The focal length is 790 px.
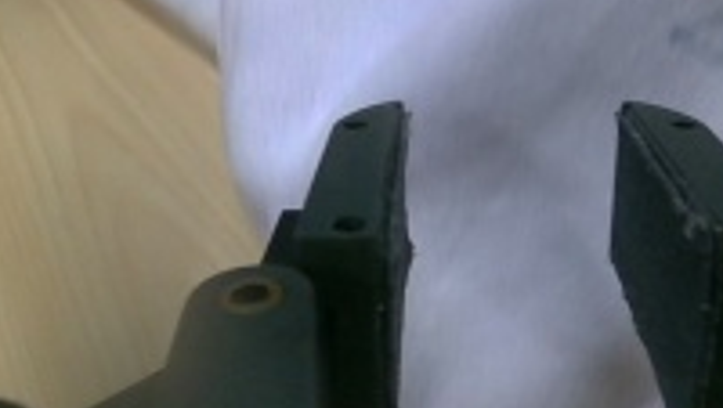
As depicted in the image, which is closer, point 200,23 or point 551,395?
point 551,395

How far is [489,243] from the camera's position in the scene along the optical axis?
15.8 cm

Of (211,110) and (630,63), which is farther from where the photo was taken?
(211,110)

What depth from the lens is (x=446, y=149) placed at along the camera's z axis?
0.164 metres

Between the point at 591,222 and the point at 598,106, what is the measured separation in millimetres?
24

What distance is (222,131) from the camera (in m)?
0.209

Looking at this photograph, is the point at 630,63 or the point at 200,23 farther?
the point at 200,23

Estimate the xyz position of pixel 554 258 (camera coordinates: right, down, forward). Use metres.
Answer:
(0.038, 0.011, 0.153)

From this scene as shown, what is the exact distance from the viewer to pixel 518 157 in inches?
6.39

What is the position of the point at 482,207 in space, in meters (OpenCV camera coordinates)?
(0.025, 0.001, 0.162)

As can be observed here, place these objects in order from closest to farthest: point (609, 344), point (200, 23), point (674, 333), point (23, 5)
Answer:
point (674, 333), point (609, 344), point (200, 23), point (23, 5)

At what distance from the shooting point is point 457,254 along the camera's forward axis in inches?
6.21

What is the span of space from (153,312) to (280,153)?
45 millimetres

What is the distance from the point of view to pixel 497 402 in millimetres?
144

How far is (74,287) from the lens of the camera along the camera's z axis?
19.9cm

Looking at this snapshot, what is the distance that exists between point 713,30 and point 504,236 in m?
0.061

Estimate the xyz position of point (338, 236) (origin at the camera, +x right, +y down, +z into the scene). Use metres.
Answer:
(-0.002, 0.003, 0.074)

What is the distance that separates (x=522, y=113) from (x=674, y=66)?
3.3 centimetres

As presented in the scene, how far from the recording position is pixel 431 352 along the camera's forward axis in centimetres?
15.1

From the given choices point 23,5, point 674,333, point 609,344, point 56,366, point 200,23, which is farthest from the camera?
point 23,5

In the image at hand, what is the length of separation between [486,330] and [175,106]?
0.382 feet

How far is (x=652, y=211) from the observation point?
8.5cm

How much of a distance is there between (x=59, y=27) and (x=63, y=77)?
27 mm
